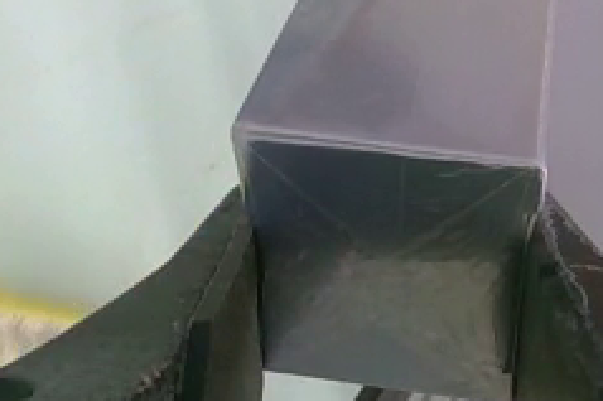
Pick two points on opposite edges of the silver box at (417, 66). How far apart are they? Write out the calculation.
Actual size ≈ 3.6 cm
Edges: (270, 53), (546, 79)
Size in the image = √((546 - 270)² + (79 - 53)²) = 277 px
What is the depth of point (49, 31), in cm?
32.9
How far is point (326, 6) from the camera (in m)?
0.141
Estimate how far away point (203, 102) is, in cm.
41.4
